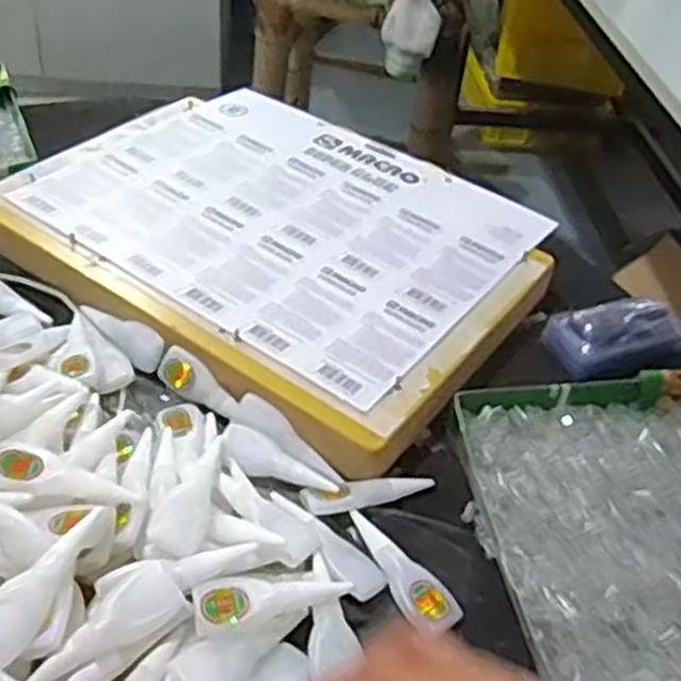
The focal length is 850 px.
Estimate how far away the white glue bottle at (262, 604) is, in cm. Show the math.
Endpoints: (192, 600), (350, 591)
Real size ≈ 8.7 cm
Size in the image = √((350 − 192)² + (600 − 591)²) = 158 px
Distance = focal length × real size ÷ size in the image = 850 × 8.7 ÷ 158 = 46.8 cm
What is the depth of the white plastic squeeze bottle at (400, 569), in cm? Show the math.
Endpoints: (349, 512), (459, 622)
Real size ≈ 9.2 cm
Size in the image = √((459 − 349)² + (622 − 512)²) = 156 px
Distance = focal length × real size ÷ size in the image = 850 × 9.2 ÷ 156 = 50.1 cm
